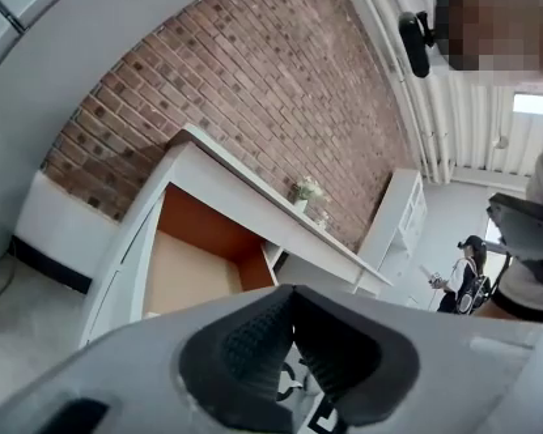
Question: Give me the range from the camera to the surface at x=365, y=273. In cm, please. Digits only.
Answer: 82.6

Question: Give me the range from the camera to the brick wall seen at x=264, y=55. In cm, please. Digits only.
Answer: 83.6

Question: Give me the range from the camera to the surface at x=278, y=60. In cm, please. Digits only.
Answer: 88.4

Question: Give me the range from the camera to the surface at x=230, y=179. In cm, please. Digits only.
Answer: 38.5

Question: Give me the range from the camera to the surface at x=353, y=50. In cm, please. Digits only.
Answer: 115.3

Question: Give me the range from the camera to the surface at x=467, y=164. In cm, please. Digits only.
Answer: 215.8

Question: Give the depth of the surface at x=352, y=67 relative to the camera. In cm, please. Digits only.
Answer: 119.4

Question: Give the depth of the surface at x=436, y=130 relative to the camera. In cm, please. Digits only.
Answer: 172.1

